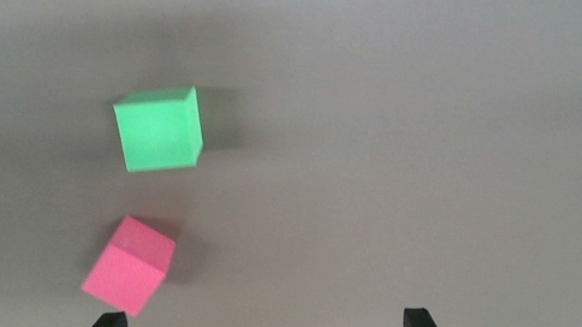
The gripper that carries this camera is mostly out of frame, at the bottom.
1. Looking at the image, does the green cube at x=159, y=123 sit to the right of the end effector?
No
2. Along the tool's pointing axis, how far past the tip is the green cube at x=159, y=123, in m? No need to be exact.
0.25
